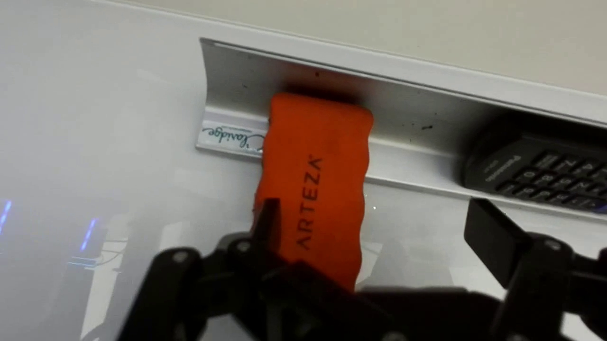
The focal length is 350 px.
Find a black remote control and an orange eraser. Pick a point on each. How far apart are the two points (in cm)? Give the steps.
Black remote control: pixel (536, 161), depth ≈ 17.9 cm
Orange eraser: pixel (315, 161), depth ≈ 16.8 cm
Difference in the image plane ≈ 11.4 cm
Depth difference = 17.9 - 16.8 = 1.1 cm
Distance = √(difference in the image plane² + depth difference²) = √(11.4² + 1.1²) = 11.5 cm
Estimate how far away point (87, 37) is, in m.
0.21
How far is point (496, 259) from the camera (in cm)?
13.5
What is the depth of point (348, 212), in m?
0.16
